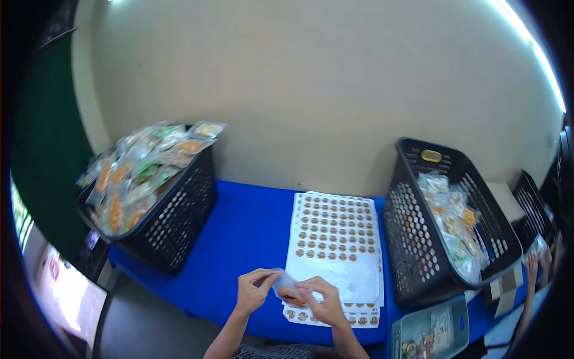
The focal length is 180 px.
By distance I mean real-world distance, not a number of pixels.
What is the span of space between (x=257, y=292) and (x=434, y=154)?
762mm

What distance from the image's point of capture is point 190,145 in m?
0.522

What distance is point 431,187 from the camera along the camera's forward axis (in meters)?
0.609

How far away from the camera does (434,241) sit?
28.8cm

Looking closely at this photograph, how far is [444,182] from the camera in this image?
1.929 ft

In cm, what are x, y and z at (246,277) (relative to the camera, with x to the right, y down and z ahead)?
(-8.3, 19.2, 29.2)

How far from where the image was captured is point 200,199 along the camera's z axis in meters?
0.591

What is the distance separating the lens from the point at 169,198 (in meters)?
0.406

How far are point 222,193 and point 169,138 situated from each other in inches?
14.31

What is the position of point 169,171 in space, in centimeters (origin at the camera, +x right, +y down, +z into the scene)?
(-35.7, -0.7, 45.3)

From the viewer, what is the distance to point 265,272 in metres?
0.301

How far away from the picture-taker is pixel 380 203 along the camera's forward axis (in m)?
0.784

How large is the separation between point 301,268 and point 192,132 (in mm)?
627

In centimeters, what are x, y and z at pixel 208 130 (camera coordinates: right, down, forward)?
(-29.6, -15.4, 59.2)

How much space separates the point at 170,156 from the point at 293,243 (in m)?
0.516

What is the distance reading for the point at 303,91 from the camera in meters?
0.670
